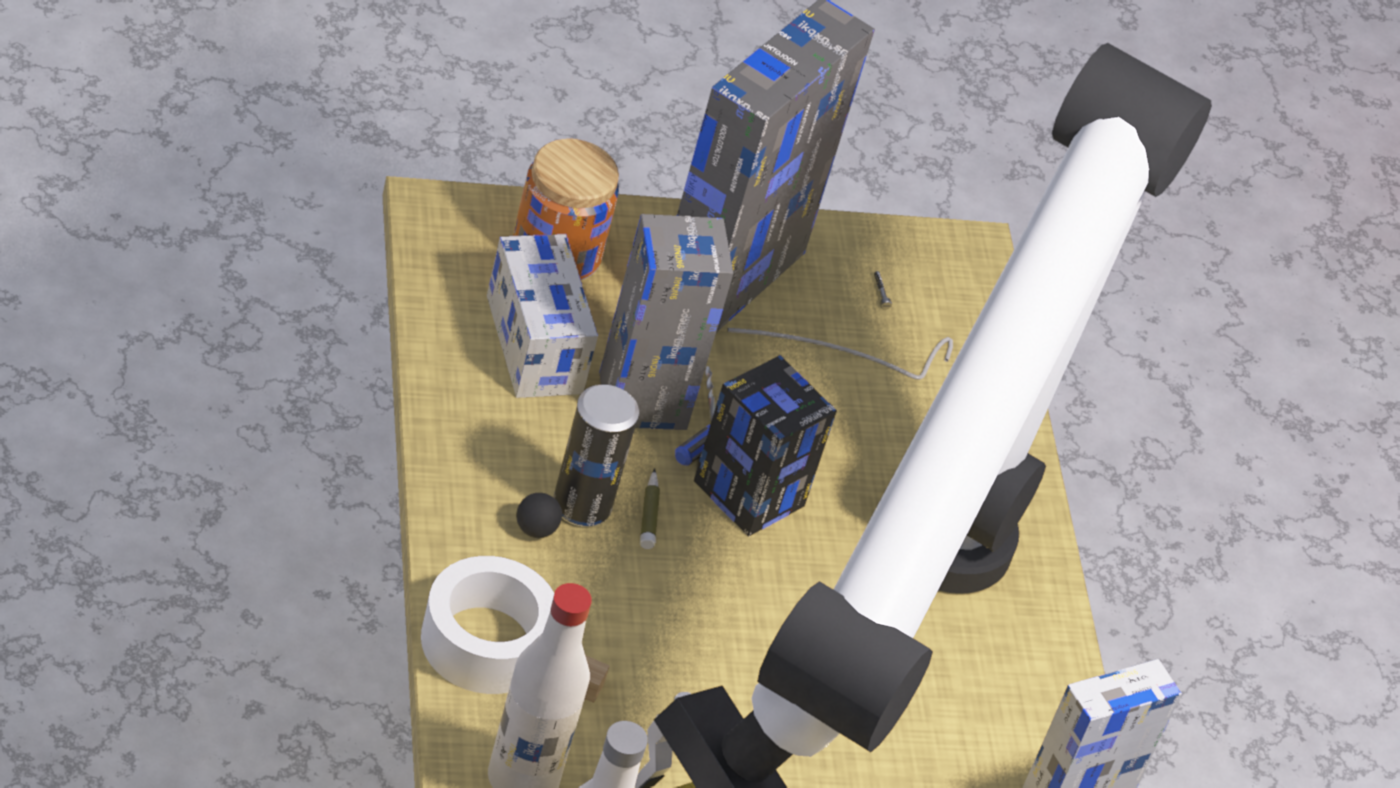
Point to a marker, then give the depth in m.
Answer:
[650, 513], 3.223 m

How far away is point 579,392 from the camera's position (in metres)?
3.318

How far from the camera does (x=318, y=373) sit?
414.5 centimetres

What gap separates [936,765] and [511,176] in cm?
149.5

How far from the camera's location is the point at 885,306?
3.470m

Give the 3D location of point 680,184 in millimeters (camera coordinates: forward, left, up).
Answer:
(4474, 24, 255)

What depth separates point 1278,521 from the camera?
4289 millimetres

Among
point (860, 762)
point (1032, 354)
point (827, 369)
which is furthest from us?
point (827, 369)

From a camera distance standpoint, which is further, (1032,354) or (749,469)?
(749,469)

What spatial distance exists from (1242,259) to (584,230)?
145.5cm

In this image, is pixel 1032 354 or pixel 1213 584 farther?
pixel 1213 584

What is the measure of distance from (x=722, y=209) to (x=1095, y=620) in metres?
1.039

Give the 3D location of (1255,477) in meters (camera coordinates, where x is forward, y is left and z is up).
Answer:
(4.331, -0.654, -0.098)

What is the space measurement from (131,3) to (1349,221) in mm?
1552

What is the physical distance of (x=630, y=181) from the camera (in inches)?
175.58

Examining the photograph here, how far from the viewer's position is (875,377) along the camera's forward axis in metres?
3.411

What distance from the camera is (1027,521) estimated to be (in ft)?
10.909

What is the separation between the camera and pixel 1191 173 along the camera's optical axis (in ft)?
15.344
